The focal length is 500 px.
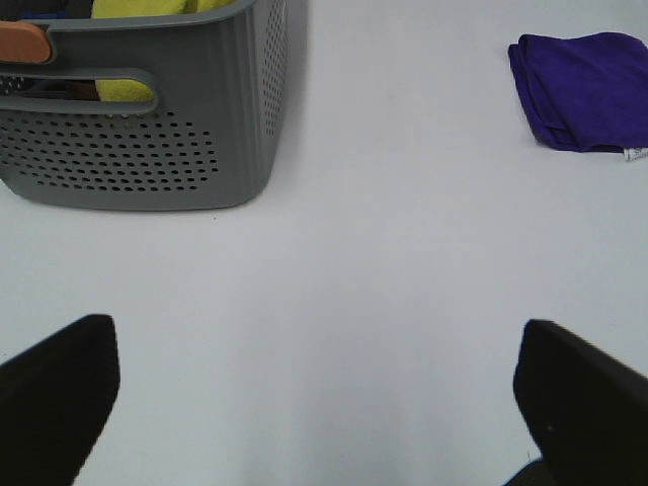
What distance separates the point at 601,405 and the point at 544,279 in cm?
33.5

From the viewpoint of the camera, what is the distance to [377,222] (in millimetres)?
432

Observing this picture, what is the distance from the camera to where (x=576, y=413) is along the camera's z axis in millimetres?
98

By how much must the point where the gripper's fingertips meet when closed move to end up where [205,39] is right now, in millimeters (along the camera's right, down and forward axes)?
(-68, -137, 172)

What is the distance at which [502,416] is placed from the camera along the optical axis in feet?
1.11

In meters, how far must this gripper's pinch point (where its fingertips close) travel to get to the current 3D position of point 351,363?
0.25

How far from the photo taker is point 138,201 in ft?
1.38

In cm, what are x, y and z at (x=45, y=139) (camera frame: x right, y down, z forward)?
(-19.8, -5.8, 36.0)

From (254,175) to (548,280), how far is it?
25.1 cm

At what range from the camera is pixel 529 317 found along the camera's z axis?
38.1cm

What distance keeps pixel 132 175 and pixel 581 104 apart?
43.5 cm

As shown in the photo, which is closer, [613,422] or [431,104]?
[613,422]

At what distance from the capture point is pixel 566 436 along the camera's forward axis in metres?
0.10

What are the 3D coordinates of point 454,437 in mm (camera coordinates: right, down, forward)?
(86, 142, 330)

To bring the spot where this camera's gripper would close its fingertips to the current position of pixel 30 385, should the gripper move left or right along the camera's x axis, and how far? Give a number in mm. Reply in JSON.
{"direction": "left", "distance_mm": 50}

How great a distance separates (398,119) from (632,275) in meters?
0.25

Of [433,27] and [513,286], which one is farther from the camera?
[433,27]

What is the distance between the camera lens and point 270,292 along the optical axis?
39.2 cm

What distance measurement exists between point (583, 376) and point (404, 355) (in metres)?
0.28

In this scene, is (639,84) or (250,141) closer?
(250,141)

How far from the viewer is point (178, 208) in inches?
16.87

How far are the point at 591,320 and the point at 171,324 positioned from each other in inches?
12.44

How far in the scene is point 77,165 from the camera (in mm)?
384

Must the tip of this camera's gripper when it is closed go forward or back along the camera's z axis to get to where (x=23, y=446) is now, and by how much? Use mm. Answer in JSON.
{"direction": "back", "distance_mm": 35}

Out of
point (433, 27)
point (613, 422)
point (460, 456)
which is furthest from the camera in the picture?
point (433, 27)

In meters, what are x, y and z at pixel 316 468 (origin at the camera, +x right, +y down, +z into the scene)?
(-0.004, 0.157, 0.319)

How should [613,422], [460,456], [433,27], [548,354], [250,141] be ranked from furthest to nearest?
[433,27] > [250,141] > [460,456] > [548,354] > [613,422]
